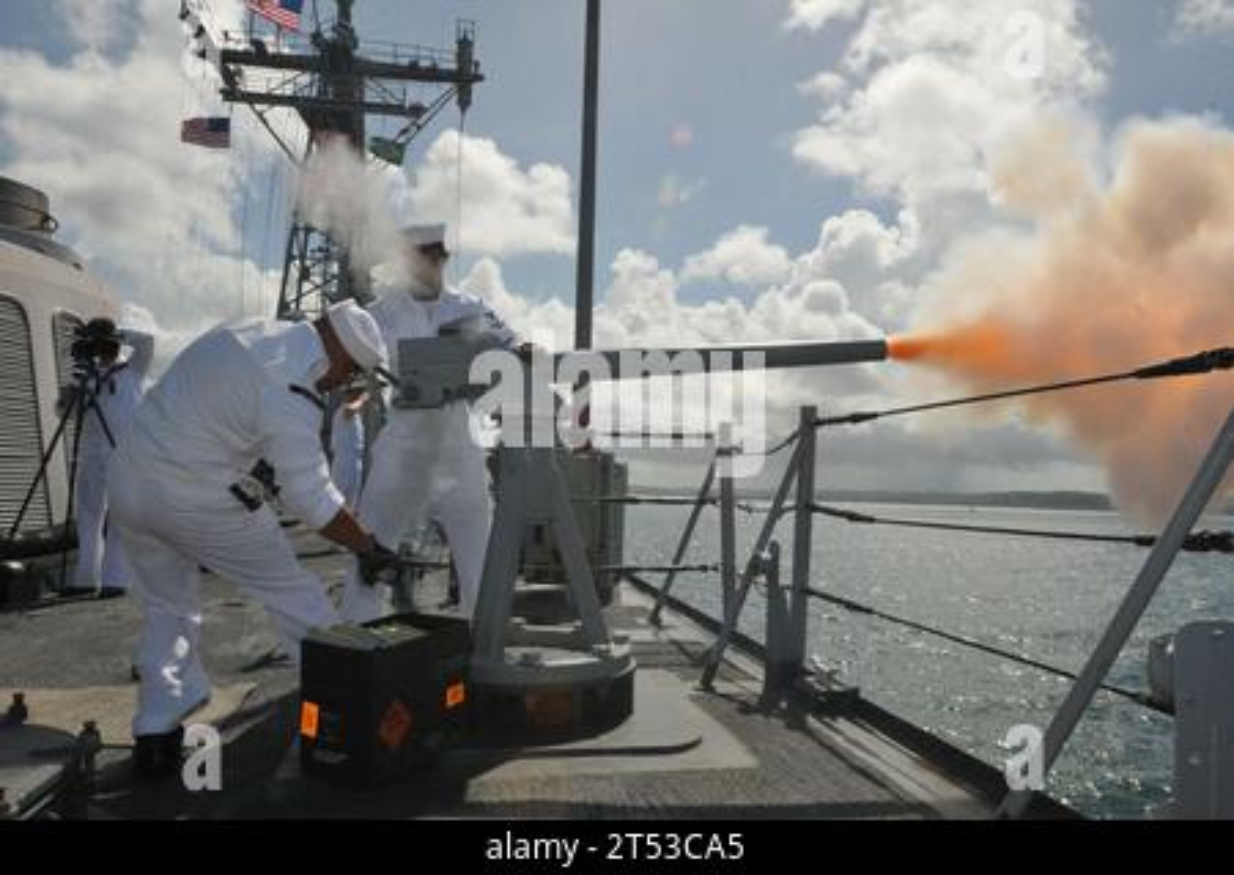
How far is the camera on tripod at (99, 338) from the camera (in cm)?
541.4
